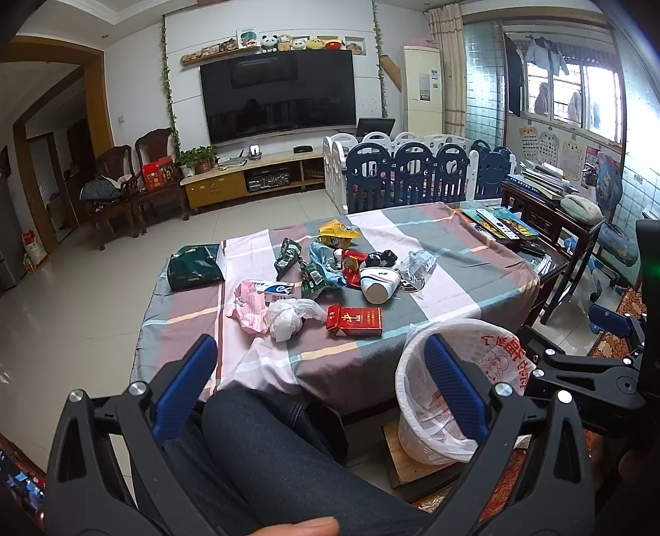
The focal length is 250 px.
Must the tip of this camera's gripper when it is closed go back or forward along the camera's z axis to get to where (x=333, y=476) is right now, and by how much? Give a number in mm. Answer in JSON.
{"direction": "forward", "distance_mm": 86}

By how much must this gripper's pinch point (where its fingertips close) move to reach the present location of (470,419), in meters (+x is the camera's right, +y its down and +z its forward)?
(0.053, 0.019, -0.066)

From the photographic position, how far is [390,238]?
72.5 cm

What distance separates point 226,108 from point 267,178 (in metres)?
0.942

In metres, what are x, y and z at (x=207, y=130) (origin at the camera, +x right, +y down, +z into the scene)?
(-1.221, -1.465, 2.288)

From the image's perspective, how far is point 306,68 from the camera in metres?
2.122

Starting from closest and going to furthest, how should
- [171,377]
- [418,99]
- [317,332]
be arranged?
[171,377] < [317,332] < [418,99]

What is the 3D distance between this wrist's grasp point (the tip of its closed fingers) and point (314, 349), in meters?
0.321

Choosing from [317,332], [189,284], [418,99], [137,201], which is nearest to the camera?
[317,332]

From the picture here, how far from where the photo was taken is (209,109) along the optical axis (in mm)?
2138

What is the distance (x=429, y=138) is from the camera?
7.743 ft

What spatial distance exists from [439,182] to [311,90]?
66.47 inches

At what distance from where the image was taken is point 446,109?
2.327m

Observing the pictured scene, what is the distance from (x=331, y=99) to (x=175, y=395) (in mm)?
3001

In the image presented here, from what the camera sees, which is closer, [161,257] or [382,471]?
[382,471]

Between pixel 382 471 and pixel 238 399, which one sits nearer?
pixel 238 399

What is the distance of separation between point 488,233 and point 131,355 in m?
1.671

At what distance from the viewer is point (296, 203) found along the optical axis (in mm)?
2340

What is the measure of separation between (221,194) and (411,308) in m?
2.302

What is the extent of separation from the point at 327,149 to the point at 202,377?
7.427ft

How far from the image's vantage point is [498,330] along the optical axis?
0.394 m

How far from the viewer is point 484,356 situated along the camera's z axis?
419 mm

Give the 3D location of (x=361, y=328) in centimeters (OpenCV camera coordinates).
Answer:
(7.6, 11.4, 43.8)

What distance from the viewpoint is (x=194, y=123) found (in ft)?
7.241

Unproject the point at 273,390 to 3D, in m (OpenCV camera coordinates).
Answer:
(-0.076, 0.206, 0.375)

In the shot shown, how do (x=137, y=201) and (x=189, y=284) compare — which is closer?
(x=189, y=284)

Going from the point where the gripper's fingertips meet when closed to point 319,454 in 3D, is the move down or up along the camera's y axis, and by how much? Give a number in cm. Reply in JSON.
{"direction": "down", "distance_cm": 20.3}
